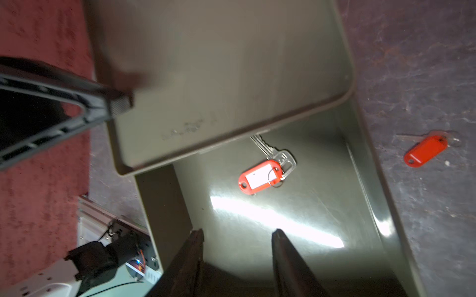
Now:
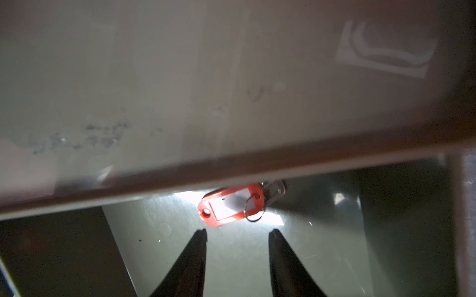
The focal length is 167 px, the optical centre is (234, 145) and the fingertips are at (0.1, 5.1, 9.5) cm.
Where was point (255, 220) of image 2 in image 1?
[278, 186]
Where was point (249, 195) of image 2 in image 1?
[271, 168]
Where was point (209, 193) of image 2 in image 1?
[245, 171]
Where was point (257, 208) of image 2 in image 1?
[278, 178]
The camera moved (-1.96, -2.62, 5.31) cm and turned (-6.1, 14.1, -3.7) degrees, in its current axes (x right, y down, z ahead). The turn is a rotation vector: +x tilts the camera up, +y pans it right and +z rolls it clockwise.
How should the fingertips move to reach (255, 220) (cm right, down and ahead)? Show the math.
Same point in image 1: (278, 186)
Lens distortion: small
Corrected for the turn = (278, 186) rotated by (6.1, -14.1, 3.7) degrees = (233, 168)
Shift in y = 168 - 220 = -52 px
Pixels from centre = 168 - 145 = 23 px
Depth = (focal length * move down - pixels from centre * move ahead) / shift = (167 * (-2.62) - 23 * 5.31) / (-52) = (-437.54 - 122.13) / (-52) = -559.67 / (-52) = 10.8 cm
Right of the camera ~ 1.3 cm
Down from the camera ~ 4.6 cm
From the fingertips = (right, down, depth) - fingertips = (1.3, 4.6, 10.8) - (0.1, 5.1, 9.5) = (1.2, -0.5, 1.3) cm
Between the fingers? maybe
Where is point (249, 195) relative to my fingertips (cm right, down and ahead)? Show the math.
Same point in image 1: (271, 168)
Lens distortion: small
Corrected for the turn = (271, 168) rotated by (6.1, -14.1, 3.7) degrees = (228, 151)
Shift in y = 151 - 195 = -44 px
Pixels from centre = 151 - 145 = 6 px
Depth = (focal length * move down - pixels from centre * move ahead) / shift = (167 * (-2.62) - 6 * 5.31) / (-44) = (-437.54 - 31.86) / (-44) = -469.4 / (-44) = 10.7 cm
Right of the camera ~ 0.9 cm
Down from the camera ~ 3.0 cm
From the fingertips = (right, down, depth) - fingertips = (0.9, 3.0, 10.7) - (0.1, 5.1, 9.5) = (0.8, -2.1, 1.2) cm
Between the fingers? no
